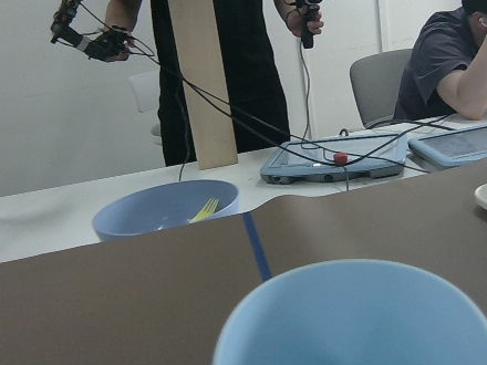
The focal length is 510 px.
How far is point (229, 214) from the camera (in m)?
0.674
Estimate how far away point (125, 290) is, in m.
0.478
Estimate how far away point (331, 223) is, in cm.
56.5
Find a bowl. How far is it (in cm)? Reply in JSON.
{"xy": [169, 205], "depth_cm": 78.5}
